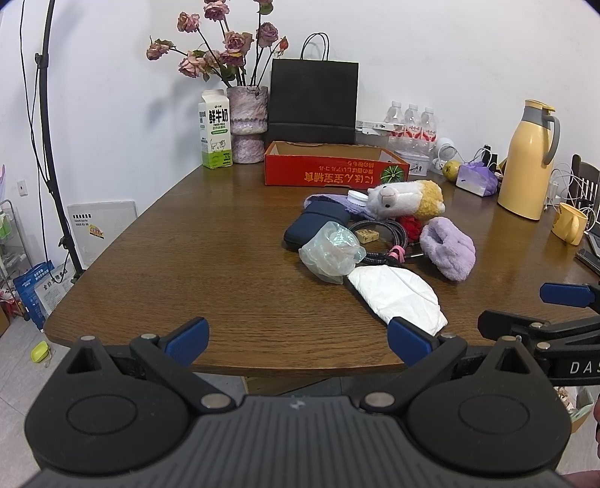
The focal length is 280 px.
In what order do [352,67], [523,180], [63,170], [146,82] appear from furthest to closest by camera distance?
1. [63,170]
2. [146,82]
3. [352,67]
4. [523,180]

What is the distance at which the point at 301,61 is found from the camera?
672 mm

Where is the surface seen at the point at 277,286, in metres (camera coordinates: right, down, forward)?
(-0.022, 0.040, 0.304)

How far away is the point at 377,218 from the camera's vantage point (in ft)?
1.339

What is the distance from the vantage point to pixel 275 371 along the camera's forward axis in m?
0.210

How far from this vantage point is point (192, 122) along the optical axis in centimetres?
84.7

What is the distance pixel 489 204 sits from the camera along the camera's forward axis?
0.621 metres

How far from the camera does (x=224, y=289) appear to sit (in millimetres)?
295

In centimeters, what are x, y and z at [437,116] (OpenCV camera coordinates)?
(49.5, -47.7, 82.6)

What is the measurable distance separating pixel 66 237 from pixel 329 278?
0.818 meters

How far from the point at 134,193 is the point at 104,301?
34.57 inches

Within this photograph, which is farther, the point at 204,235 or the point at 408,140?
the point at 408,140

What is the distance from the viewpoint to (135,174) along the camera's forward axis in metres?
0.930

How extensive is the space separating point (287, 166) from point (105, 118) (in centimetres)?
82.4

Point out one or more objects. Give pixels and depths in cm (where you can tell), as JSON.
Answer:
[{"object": "milk carton", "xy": [215, 129], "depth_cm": 71.8}, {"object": "crumpled clear plastic bag", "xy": [332, 255]}, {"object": "white-and-yellow plush toy", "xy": [405, 199], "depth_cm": 37.0}, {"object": "yellow mug", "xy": [568, 223]}, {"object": "open red cardboard box", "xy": [333, 169], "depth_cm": 59.1}, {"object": "white face mask", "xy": [397, 294], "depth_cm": 27.4}]

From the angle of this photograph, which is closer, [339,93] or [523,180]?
[523,180]

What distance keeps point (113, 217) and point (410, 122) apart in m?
1.220

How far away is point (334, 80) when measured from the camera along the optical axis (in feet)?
2.269
